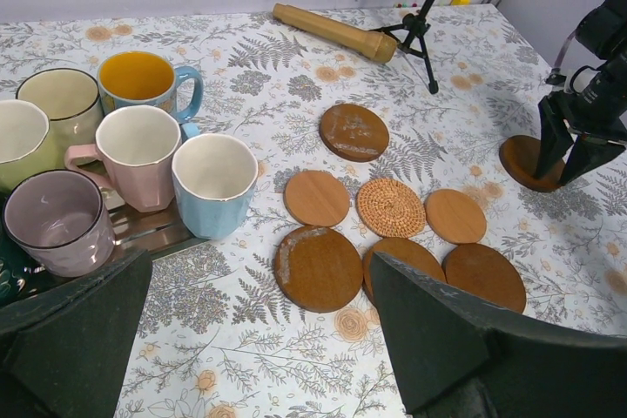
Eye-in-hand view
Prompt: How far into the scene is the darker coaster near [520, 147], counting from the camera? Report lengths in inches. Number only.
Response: 24.1

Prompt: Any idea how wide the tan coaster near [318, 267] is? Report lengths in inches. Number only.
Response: 4.2

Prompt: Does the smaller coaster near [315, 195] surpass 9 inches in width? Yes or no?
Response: no

